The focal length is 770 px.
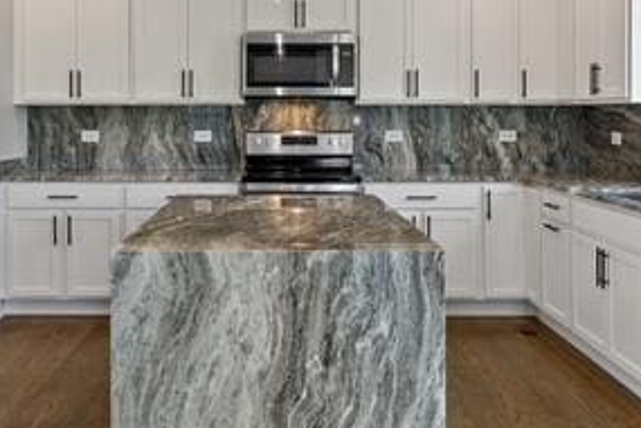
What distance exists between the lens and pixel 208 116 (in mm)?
5302

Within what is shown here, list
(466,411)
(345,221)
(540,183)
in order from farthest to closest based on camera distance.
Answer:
(540,183) → (466,411) → (345,221)

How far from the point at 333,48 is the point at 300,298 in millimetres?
2861

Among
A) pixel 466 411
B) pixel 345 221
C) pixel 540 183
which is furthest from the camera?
pixel 540 183

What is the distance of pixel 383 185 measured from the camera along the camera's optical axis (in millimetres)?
4864

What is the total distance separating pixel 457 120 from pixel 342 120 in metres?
0.81

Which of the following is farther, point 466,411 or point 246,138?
point 246,138

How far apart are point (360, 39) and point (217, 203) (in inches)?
86.0

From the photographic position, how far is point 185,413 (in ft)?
7.70

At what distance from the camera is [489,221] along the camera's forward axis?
4.95 meters

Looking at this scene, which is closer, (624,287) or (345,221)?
(345,221)

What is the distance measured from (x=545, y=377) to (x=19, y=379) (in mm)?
2588

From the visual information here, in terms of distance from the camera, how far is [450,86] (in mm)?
5095

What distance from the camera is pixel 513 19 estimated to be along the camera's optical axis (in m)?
5.07

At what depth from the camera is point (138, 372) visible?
2322 mm

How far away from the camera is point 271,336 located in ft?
7.70

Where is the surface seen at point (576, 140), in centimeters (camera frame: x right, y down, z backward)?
(178, -53, -548)

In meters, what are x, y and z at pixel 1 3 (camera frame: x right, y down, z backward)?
(-2.03, -1.33, -4.62)

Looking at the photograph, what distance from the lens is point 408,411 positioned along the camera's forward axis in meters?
2.40

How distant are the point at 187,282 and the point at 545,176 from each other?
3336 mm

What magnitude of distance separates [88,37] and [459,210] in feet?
8.73

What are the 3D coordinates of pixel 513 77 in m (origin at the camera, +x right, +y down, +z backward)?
(1.27, -0.91, -5.11)

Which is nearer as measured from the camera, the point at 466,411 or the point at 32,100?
the point at 466,411
